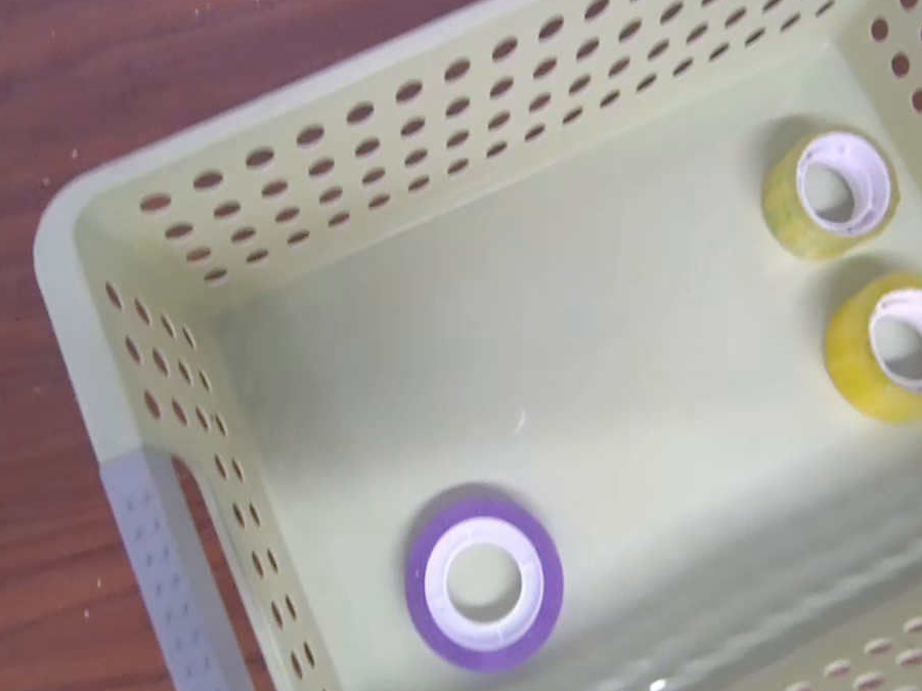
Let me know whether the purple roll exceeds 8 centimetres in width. No.
